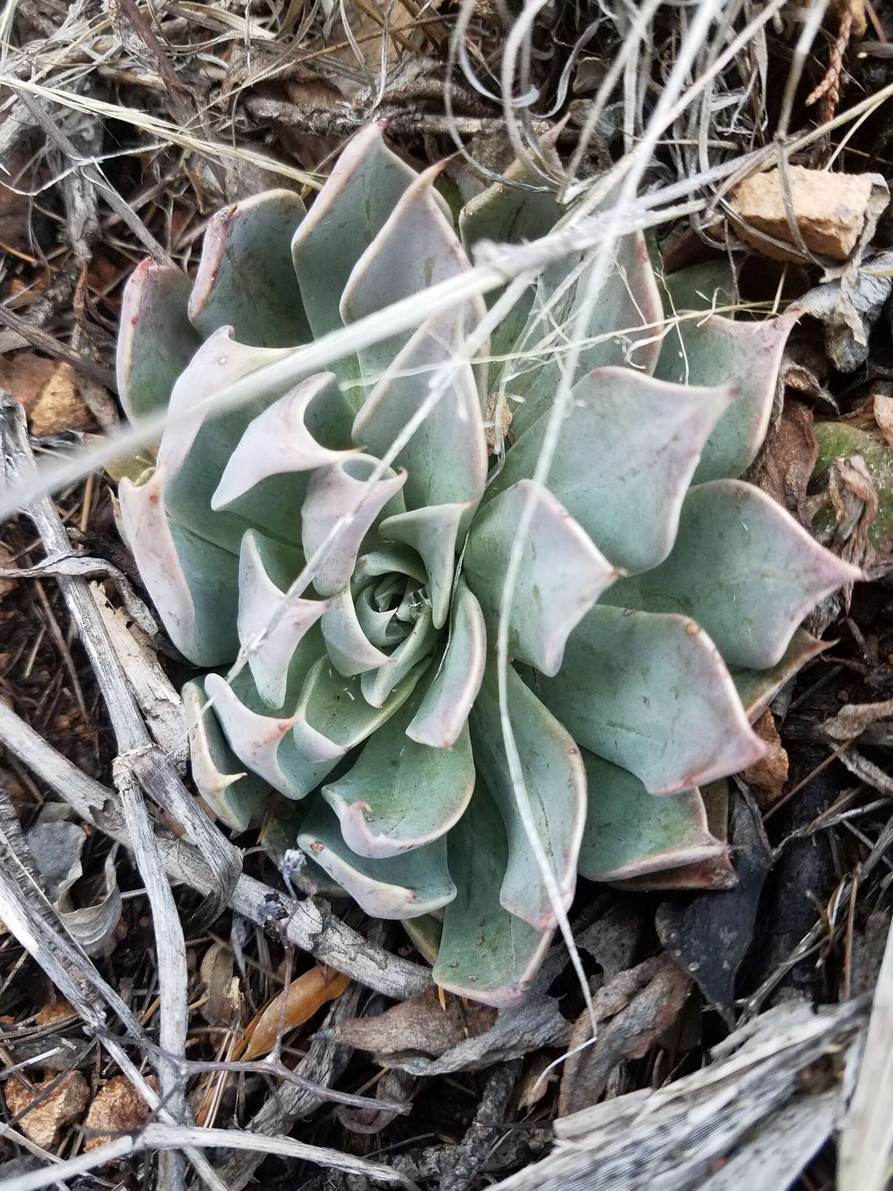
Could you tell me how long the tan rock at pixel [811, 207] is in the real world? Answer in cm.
2.7 centimetres.
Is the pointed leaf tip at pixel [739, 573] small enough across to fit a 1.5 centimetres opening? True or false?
False.
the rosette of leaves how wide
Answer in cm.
13.9 centimetres.
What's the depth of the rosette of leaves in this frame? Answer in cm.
22.4 centimetres.
